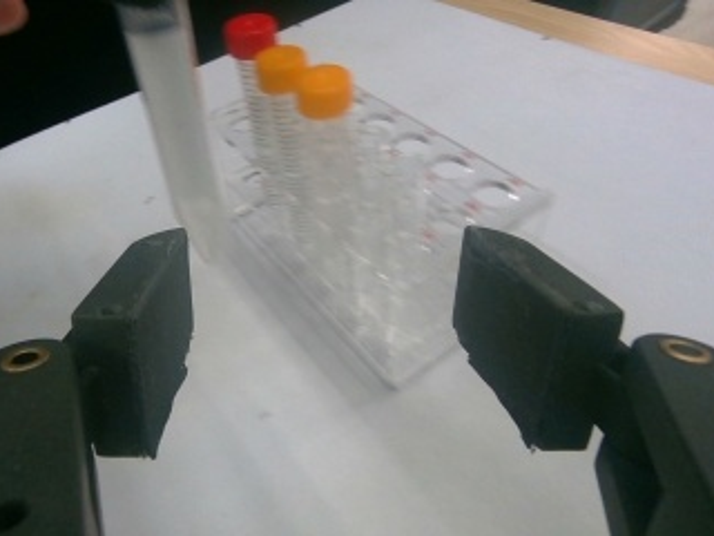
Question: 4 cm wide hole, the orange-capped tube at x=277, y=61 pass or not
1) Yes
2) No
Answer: 1

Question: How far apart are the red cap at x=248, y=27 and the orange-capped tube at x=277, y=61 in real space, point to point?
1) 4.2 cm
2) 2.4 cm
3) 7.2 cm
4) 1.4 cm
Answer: 2

